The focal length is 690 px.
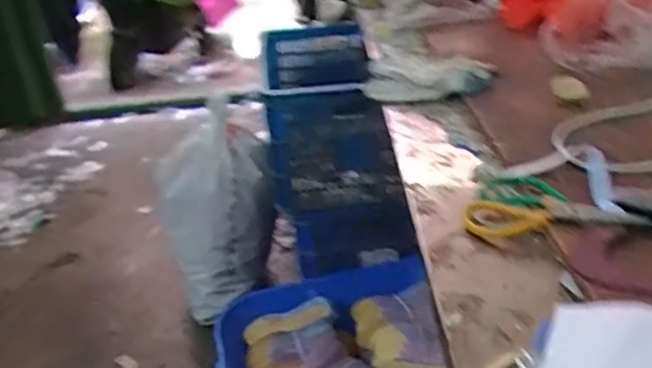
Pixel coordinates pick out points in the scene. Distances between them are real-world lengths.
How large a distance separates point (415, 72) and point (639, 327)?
0.706 metres

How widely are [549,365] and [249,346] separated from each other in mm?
1076

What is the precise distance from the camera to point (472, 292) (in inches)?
26.54

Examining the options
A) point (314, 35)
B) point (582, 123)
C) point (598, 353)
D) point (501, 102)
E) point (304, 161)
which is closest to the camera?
point (598, 353)

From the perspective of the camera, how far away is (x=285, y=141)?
155.8 centimetres

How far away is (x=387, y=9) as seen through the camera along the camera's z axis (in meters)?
1.537

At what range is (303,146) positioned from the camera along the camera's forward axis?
1587 mm

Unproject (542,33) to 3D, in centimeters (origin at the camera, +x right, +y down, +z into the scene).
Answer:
(37.2, -25.9, 118.1)

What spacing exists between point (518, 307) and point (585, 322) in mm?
109

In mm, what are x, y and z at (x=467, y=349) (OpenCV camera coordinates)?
(126, 147, 613)

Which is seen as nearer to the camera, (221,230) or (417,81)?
(417,81)

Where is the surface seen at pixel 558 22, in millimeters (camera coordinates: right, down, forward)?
(402, -279, 1189)

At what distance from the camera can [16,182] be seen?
8.298 feet

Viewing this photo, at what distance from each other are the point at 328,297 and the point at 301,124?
0.400 m

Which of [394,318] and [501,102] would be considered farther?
[394,318]

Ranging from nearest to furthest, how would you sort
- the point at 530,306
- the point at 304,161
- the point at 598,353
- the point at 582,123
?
1. the point at 598,353
2. the point at 530,306
3. the point at 582,123
4. the point at 304,161

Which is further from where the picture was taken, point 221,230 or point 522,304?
point 221,230

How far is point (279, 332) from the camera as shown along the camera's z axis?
5.001ft

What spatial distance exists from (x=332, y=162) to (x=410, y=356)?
0.470 meters

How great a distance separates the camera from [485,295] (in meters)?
0.660

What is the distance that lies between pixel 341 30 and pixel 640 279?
1446mm

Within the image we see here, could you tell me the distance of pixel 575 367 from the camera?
1.650 ft

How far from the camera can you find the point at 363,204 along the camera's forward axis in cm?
163.0
